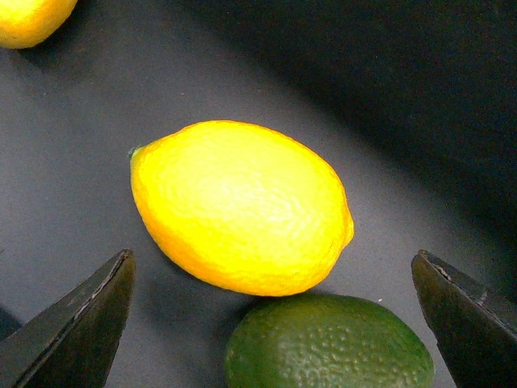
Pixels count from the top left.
To point the jaws dead-on at the matte black shelf deck, how much should they move horizontally and vertically in the gripper frame? Roughly is fine. Tell me briefly. Answer: That's 10 centimetres to the left and 0 centimetres up.
To point the jaws dead-on at the dark green pebbled fruit, how much should they move horizontally and vertically in the gripper frame? Roughly is fine. Tell me briefly. Answer: That's 2 centimetres to the right and 4 centimetres down.
Could you work out the full three-part move from my fingertips to the yellow oval lemon? Roughly is fine. Reply in plain English. Answer: Approximately 1 centimetre to the left, 1 centimetre up and 2 centimetres forward.
how far ahead along the gripper direction is the matte black shelf deck
Roughly is fine. Tell me briefly. Answer: 8 centimetres in the pointing direction.
